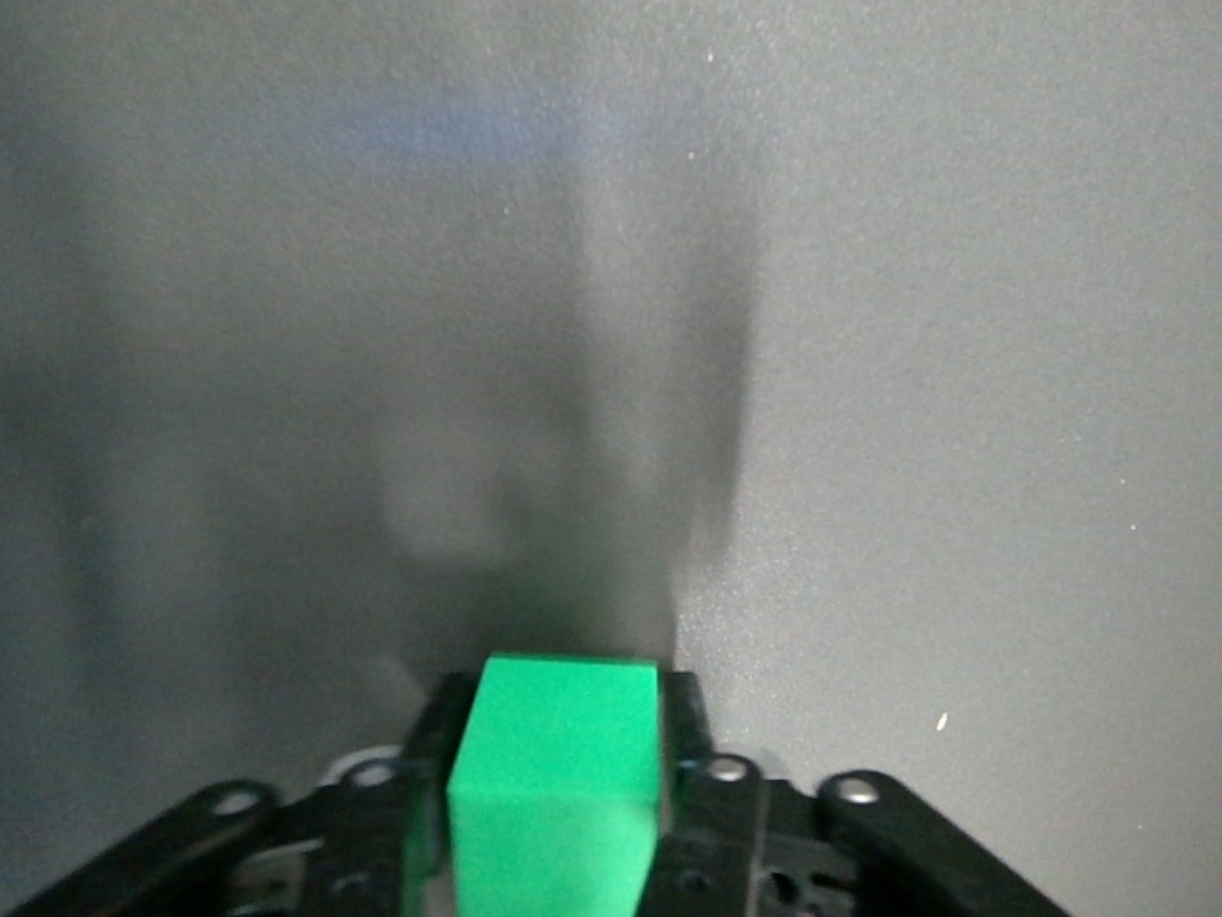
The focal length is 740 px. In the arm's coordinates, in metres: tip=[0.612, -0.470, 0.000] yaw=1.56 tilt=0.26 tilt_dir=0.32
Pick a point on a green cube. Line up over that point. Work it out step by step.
Green cube: pixel (554, 791)
Spot straight below the gripper: (569, 730)
Error right in the picture ≈ -0.003 m
Error up in the picture ≈ 0.026 m (measured in the arm's xy plane; from this camera angle, the point appears below the landing spot)
Picture right, in the arm's axes = (cos(yaw), sin(yaw)) = (cos(1.56), sin(1.56)) = (0.011, 1.000)
Picture up, in the arm's axes = (-sin(yaw), cos(yaw)) = (-1.000, 0.011)
Move = error right × picture right + error up × picture up = -0.003 × (0.011, 1.000) + 0.026 × (-1.000, 0.011) = (-0.026, -0.003) m
Target = tip + move = (0.612, -0.470) + (-0.026, -0.003) = (0.586, -0.473) m
Length of the move = √((-0.026)² + (-0.003)²) = 0.026 m
Lined up to begin with (within 0.02 m)? 0.026 ≥ 0.02, so no
